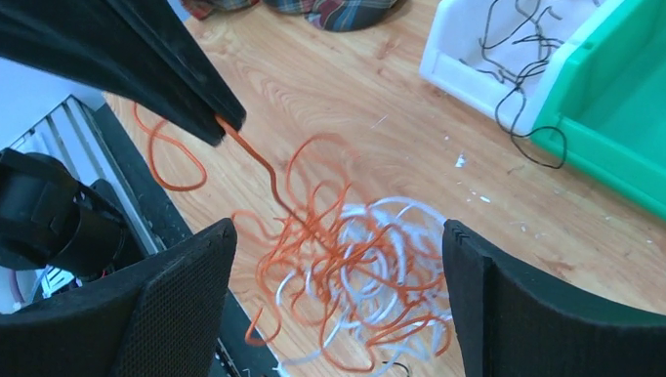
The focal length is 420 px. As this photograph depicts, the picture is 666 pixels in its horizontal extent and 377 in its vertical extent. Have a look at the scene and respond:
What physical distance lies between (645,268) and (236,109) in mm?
296

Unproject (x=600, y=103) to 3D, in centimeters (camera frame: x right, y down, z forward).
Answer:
(22.4, -7.1, 33.4)

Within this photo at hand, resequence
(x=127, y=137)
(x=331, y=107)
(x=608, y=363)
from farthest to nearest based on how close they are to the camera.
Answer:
(x=127, y=137) → (x=331, y=107) → (x=608, y=363)

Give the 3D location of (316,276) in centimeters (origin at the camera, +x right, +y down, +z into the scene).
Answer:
(-1.3, 7.6, 36.4)

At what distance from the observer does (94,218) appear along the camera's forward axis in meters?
0.419

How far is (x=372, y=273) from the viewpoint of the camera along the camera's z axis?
0.347 metres

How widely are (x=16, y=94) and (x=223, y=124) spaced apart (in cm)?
64.4

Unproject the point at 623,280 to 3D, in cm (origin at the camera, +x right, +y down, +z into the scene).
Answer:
(20.0, 6.3, 27.7)

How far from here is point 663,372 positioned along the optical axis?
0.152 ft

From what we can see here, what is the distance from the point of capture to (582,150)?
0.946ft

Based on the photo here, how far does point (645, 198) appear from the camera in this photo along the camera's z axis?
0.263 m

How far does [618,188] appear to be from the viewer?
0.277m

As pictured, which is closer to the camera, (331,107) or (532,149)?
(532,149)

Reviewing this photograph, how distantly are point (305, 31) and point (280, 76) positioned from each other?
0.235ft

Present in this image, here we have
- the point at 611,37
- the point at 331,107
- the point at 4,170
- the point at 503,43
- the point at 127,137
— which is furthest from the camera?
the point at 127,137

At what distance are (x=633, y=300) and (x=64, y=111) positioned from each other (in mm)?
721

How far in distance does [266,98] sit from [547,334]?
1.494 ft

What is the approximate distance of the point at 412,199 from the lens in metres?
0.363

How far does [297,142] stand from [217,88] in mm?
326

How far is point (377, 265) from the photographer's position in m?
0.349

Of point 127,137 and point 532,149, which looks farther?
point 127,137

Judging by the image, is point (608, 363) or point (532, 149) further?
point (532, 149)

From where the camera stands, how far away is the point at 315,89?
46.6 centimetres
